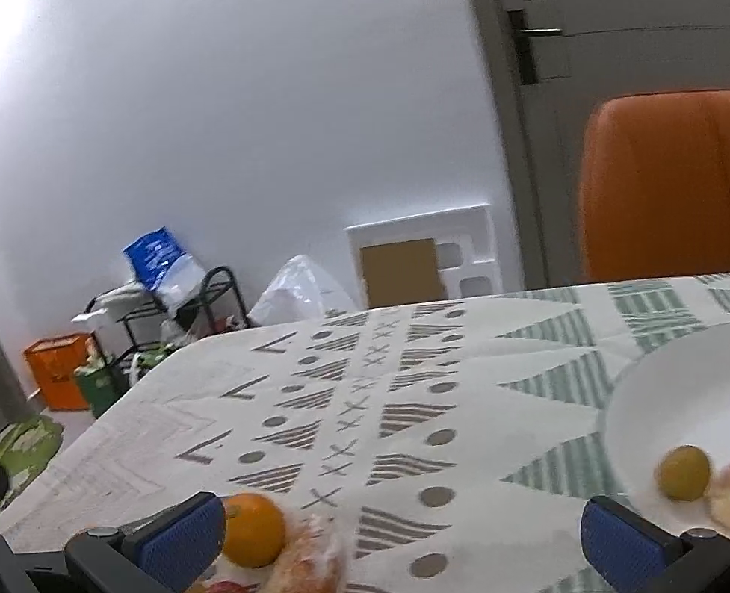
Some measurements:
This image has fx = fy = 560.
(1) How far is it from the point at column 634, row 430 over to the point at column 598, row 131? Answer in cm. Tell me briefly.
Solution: ~52.0 cm
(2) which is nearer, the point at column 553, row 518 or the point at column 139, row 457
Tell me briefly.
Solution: Looks like the point at column 553, row 518.
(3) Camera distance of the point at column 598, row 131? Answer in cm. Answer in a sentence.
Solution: It's about 65.1 cm away.
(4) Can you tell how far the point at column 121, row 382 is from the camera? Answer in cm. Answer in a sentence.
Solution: The camera is 214.9 cm from the point at column 121, row 382.
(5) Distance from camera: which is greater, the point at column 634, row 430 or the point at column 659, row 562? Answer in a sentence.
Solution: The point at column 634, row 430, it's more distant.
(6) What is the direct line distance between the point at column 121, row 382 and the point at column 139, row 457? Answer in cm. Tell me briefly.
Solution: Around 195.3 cm.
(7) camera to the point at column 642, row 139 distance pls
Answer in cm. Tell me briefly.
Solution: Estimated at 63.6 cm.
